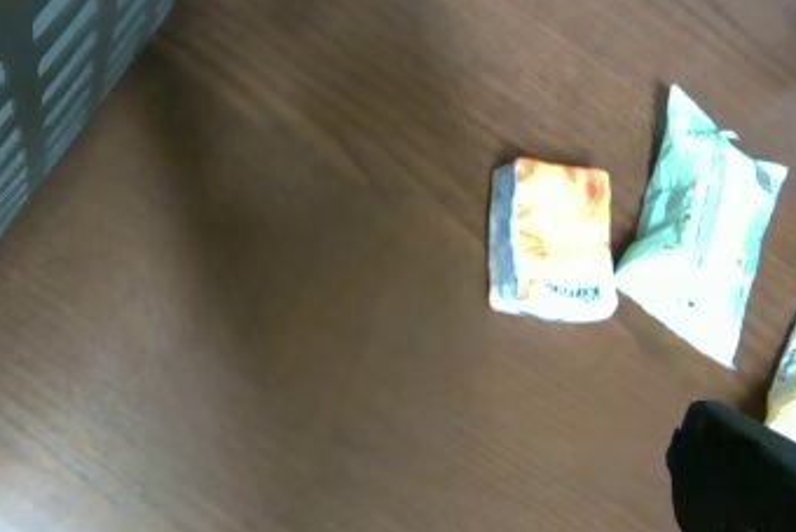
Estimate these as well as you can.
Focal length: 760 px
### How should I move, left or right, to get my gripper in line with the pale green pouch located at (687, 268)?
Right, as far as I can tell.

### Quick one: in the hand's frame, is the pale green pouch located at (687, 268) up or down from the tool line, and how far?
It's 127 millimeters down in the gripper's frame.

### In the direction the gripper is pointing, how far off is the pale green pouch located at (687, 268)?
Looks like 237 millimeters.

